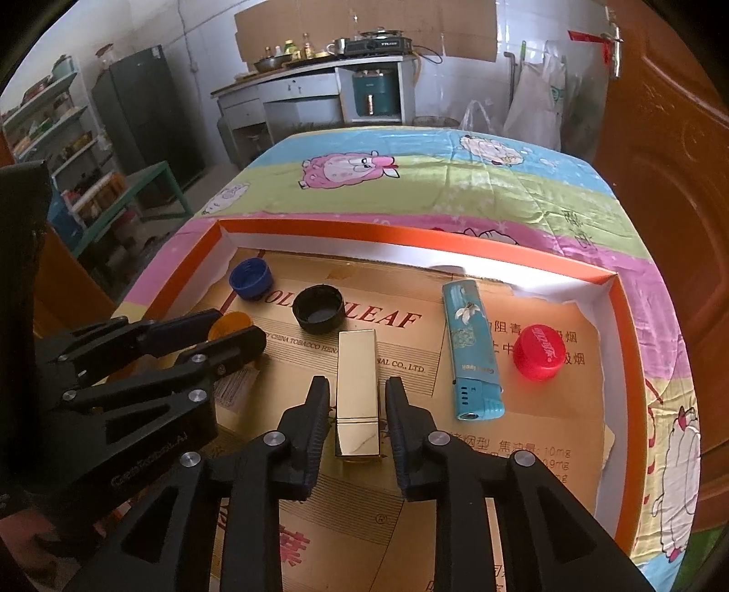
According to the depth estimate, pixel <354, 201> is 10 in from the camera.
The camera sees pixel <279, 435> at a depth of 3 in.
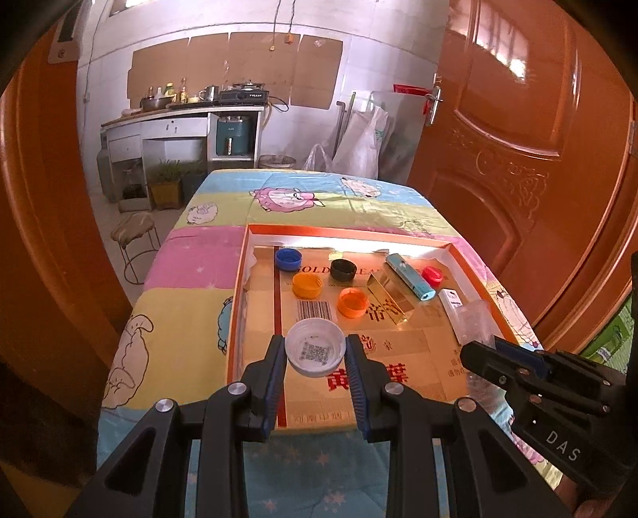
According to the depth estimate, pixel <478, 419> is 2 in from the camera.
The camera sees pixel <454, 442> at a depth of 2 in.
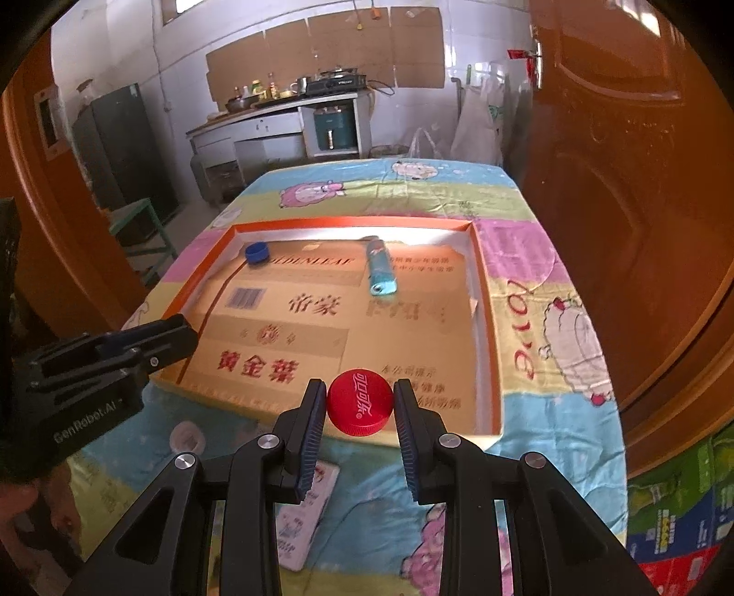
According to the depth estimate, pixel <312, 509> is 5 in from the camera.
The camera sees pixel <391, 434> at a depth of 6 in.
